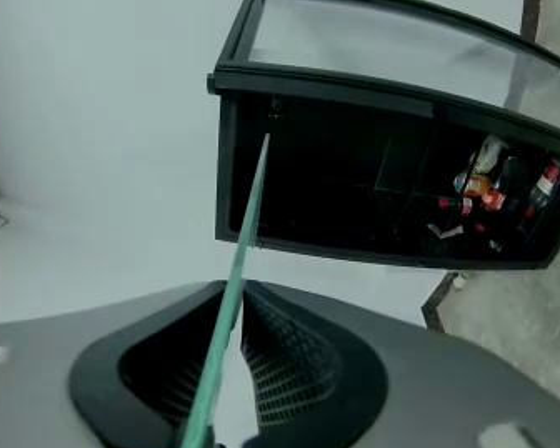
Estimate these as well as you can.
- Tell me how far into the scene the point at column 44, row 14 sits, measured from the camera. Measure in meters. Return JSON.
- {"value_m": 0.502}
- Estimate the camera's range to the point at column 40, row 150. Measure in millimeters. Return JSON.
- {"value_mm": 900}
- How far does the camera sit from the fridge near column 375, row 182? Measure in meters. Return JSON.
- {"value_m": 0.809}
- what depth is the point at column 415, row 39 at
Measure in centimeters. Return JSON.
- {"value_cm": 44.2}
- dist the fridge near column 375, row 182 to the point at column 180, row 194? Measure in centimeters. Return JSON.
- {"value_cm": 74.6}
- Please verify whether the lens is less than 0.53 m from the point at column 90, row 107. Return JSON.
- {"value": false}
